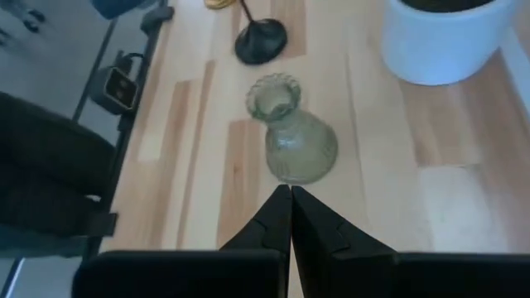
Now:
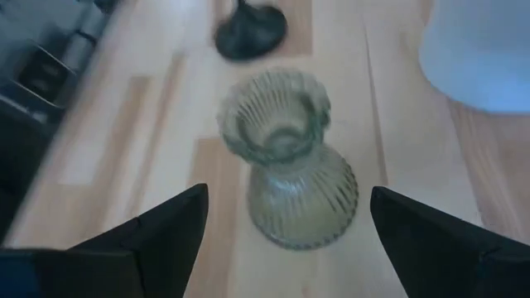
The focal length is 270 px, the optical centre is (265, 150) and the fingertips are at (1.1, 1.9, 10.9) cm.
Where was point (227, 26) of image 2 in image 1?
[243, 39]
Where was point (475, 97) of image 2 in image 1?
[417, 74]
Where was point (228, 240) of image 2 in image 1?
[255, 183]
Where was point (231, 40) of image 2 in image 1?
[246, 49]
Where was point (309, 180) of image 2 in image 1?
[301, 136]
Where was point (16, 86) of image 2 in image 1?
[106, 98]
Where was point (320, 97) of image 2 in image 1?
[295, 86]
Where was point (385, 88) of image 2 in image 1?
[357, 74]
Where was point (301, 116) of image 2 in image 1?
[287, 96]
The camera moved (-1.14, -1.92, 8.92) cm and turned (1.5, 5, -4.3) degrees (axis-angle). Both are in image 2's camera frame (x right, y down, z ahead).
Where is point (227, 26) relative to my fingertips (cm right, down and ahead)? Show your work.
Same point in image 1: (243, 39)
Lens distortion: small
With the camera's turn undone = (243, 39) rotated by (-1.5, -5, 4.3) degrees = (228, 44)
Parallax in y = 44 - 26 = 18 px
Pixels from centre = 44 - 150 = -106 px
Depth = (focal length * move down - pixels from centre * move ahead) / parallax = (270 * (-1.92) - (-106) * 8.92) / 18 = (-518.4 - (-945.52)) / 18 = 427.12 / 18 = 23.7 cm
Right of the camera = (x - centre x) * depth / focal length = (227 - 265) * 23.7 / 270 = -3.3 cm
Down from the camera = (y - centre y) * depth / focal length = (26 - 150) * 23.7 / 270 = -10.9 cm
From the fingertips = (right, down, depth) - fingertips = (-3.3, -10.9, 23.7) - (1.1, 1.9, 10.9) = (-4.4, -12.8, 12.8) cm
Between the fingers? no
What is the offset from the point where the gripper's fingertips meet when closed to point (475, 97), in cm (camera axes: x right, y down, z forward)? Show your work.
Same point in image 1: (417, 74)
Lens distortion: small
With the camera's turn undone = (417, 74) rotated by (-1.5, -5, 4.3) degrees = (391, 95)
Parallax in x = 391 - 475 = -84 px
Pixels from centre = 391 - 265 = 126 px
Depth = (focal length * move right - pixels from centre * move ahead) / parallax = (270 * (-1.14) - 126 * 8.92) / (-84) = (-307.8 - 1123.92) / (-84) = -1431.72 / (-84) = 17.0 cm
Right of the camera: about 13.4 cm
Down from the camera: about -3.4 cm
From the fingertips = (right, down, depth) - fingertips = (13.4, -3.4, 17.0) - (1.1, 1.9, 10.9) = (12.3, -5.3, 6.1) cm
Between the fingers? no
